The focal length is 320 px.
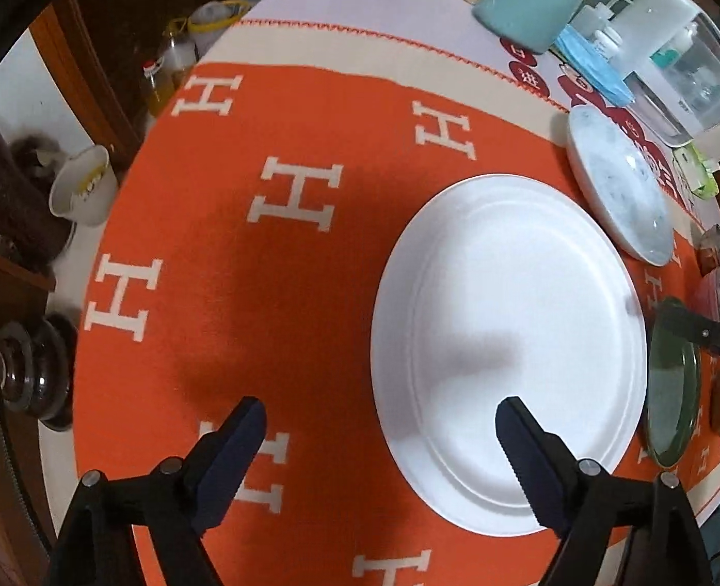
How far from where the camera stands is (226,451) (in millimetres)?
75

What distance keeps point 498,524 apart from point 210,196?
24.0 cm

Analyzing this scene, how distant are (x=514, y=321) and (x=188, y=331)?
0.178 meters

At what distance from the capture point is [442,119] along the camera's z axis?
8.02 inches

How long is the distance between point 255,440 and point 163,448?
7.5 centimetres

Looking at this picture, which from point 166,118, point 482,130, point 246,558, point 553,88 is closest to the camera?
point 246,558

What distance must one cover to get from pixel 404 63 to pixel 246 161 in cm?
16.2

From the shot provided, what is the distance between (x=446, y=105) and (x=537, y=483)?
246mm

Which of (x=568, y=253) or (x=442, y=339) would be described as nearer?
(x=442, y=339)

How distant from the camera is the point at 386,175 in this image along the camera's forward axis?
0.594 ft

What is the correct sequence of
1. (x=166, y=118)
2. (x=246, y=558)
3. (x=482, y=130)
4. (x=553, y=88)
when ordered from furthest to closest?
(x=553, y=88) > (x=482, y=130) > (x=166, y=118) > (x=246, y=558)

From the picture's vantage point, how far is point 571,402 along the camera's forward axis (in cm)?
16.7

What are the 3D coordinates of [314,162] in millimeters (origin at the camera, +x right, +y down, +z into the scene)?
(-27, -77, 174)

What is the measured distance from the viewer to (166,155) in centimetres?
15.9

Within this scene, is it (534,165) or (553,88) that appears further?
(553,88)

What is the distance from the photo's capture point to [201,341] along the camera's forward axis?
0.140m

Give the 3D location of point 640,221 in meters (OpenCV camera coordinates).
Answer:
(0.293, -0.083, 0.231)

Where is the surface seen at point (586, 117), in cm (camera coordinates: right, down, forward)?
(22.6, -18.7, 22.6)

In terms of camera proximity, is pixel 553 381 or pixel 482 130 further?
pixel 482 130

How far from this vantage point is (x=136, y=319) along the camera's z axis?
135 millimetres

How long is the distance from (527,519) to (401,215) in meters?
0.194

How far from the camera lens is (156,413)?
0.127m

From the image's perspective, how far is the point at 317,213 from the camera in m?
0.167
